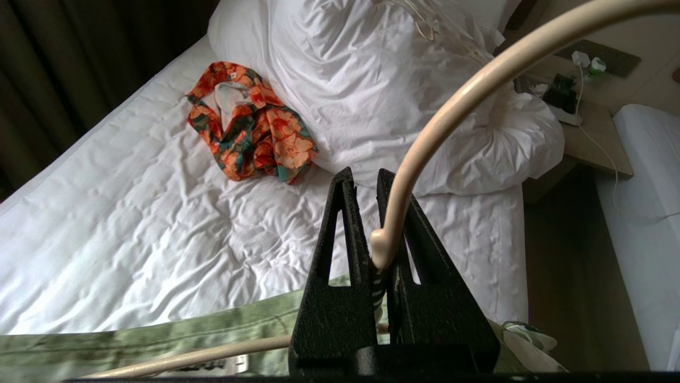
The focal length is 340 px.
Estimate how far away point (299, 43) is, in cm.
82.5
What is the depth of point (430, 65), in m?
0.805
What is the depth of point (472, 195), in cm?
95.1
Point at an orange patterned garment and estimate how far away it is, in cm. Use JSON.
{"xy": [251, 129], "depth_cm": 82.5}
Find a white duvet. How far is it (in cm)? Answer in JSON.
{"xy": [145, 242], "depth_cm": 71.6}
